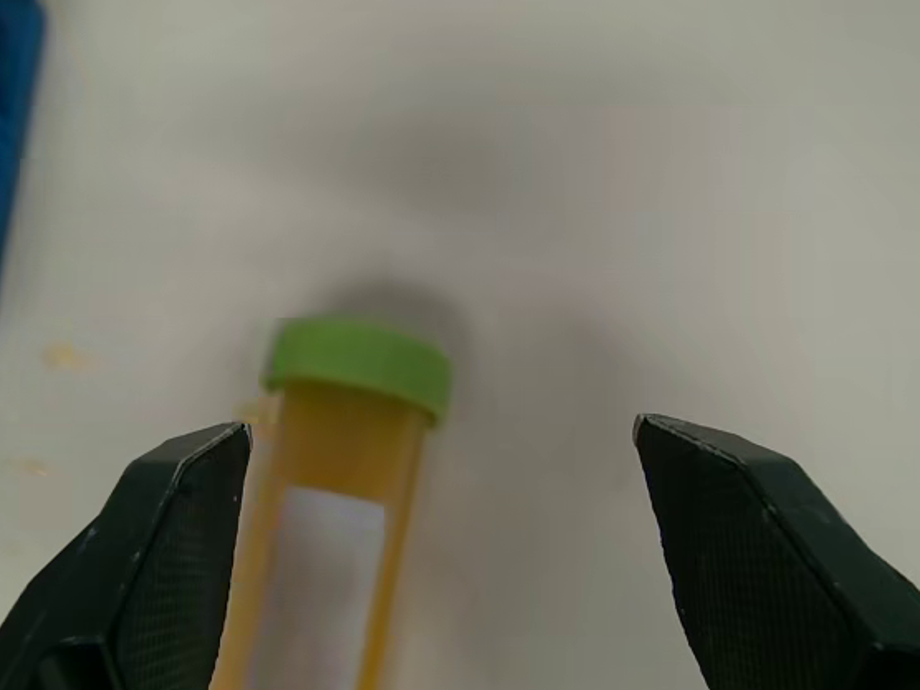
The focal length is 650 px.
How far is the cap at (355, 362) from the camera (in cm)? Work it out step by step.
Physical size: about 3.5 cm
Endpoints: (273, 346), (450, 381)
Size in pixels = sqrt((450 - 273)^2 + (381 - 346)^2) = 180 px
Depth = focal length * physical size / size in pixels = 650 * 3.5 / 180 = 12.6 cm
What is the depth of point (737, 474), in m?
0.07
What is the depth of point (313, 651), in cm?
11.5
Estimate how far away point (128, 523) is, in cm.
6.7
